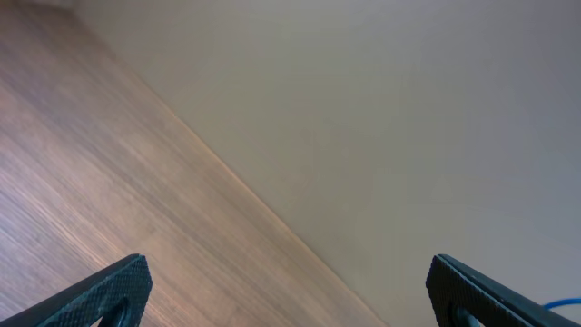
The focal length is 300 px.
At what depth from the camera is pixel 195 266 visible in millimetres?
426

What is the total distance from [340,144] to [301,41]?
0.721 ft

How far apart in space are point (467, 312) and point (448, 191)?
60.4 cm

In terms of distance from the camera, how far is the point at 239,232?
0.553 meters

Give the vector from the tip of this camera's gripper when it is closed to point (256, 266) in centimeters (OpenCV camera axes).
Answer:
(-6.1, 14.8, 43.0)

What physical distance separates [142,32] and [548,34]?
0.765 m

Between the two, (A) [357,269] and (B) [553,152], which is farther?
(A) [357,269]

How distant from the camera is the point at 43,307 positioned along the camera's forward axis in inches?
2.41

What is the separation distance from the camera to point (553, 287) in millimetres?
642

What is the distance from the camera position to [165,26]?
60.5 centimetres

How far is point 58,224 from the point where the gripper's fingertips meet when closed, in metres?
0.346

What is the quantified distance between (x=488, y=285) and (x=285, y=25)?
1.893ft

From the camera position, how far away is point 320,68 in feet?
1.890

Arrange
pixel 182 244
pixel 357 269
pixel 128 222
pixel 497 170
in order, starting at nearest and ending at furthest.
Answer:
1. pixel 128 222
2. pixel 182 244
3. pixel 497 170
4. pixel 357 269

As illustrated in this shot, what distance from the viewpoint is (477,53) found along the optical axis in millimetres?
521

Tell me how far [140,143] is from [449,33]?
22.77 inches

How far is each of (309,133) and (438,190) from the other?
0.972ft

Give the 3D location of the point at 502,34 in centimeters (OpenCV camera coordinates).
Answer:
(36.8, -22.7, 50.8)

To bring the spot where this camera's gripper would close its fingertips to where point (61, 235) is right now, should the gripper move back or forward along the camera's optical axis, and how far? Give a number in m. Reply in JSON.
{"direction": "forward", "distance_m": 0.223}

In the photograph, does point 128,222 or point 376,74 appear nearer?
point 128,222

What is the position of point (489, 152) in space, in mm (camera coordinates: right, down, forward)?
(388, -24, 571)

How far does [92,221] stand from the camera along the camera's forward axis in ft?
1.163

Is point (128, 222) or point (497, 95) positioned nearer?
point (128, 222)

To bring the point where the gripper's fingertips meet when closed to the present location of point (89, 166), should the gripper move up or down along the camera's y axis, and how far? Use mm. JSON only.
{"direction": "up", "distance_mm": 31}

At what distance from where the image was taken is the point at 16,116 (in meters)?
0.371

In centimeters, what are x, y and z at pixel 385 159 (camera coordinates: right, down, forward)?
(19.5, -1.1, 61.3)

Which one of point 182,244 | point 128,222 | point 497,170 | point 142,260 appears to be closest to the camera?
point 142,260
